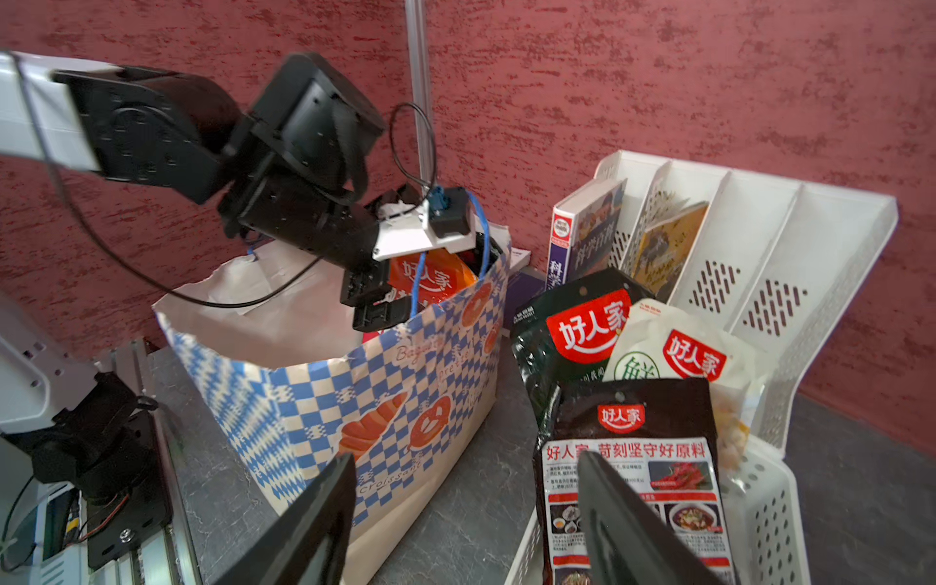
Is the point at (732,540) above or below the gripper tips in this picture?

below

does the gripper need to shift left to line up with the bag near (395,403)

yes

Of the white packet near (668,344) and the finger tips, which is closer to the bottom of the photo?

the finger tips

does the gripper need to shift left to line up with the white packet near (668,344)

no

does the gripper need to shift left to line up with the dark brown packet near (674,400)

no

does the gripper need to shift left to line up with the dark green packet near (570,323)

no

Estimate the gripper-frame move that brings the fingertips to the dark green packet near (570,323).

right: 11.0 cm, down: 9.7 cm, forward: 22.8 cm

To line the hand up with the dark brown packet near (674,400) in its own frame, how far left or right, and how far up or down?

right: 20.6 cm, down: 15.0 cm

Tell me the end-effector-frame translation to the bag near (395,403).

left: 5.5 cm, down: 10.7 cm, forward: 13.3 cm

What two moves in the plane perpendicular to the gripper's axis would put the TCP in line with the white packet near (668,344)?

right: 22.1 cm, down: 12.4 cm

